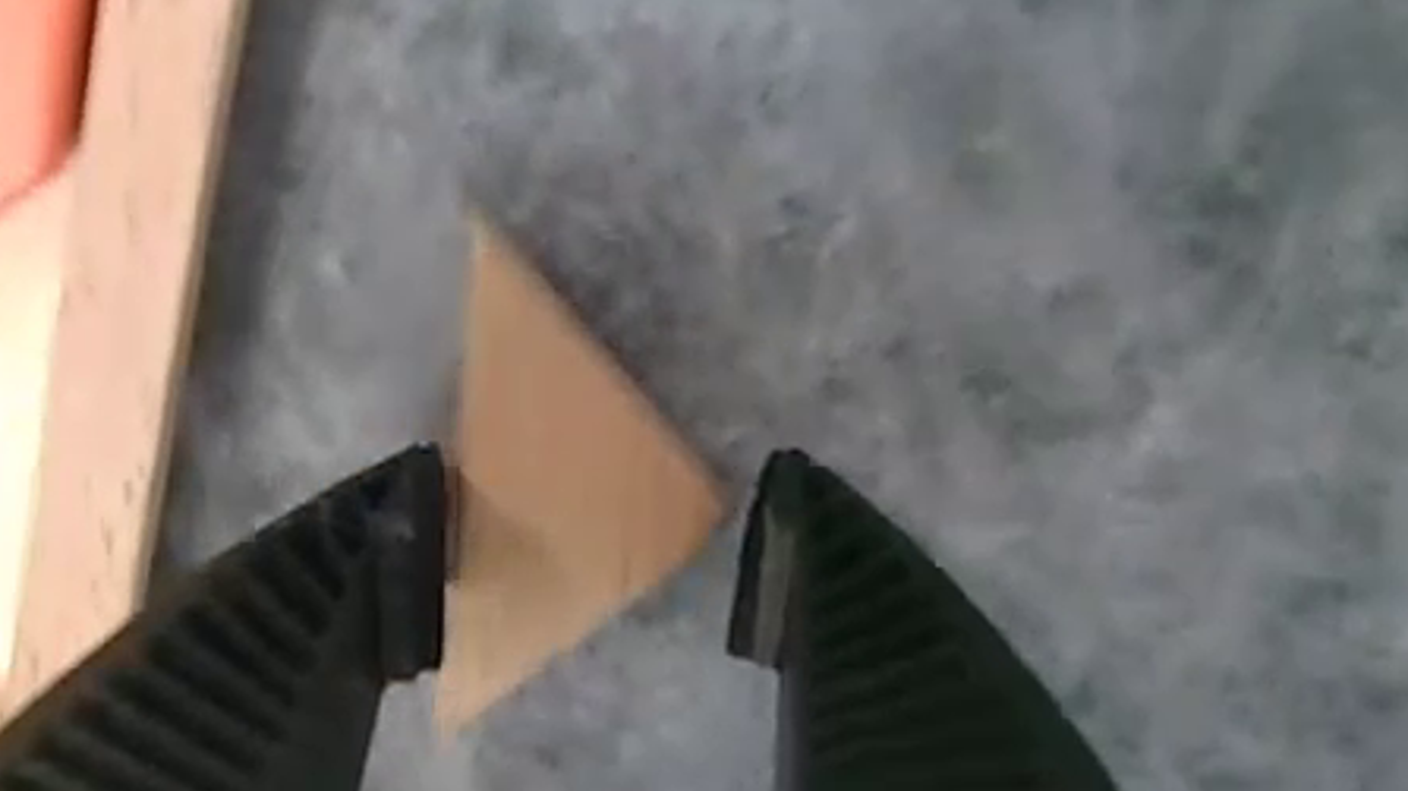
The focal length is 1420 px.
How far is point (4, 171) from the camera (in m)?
0.106
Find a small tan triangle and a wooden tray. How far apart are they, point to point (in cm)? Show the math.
Small tan triangle: pixel (555, 515), depth ≈ 12.2 cm
Wooden tray: pixel (181, 140), depth ≈ 10.6 cm
Difference in the image plane ≈ 4.2 cm
Depth difference = 12.2 − 10.6 = 1.6 cm
Total distance = √(difference in the image plane² + depth difference²) = √(4.2² + 1.6²) = 4.5 cm
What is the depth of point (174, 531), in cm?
12.7
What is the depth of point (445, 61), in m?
0.114
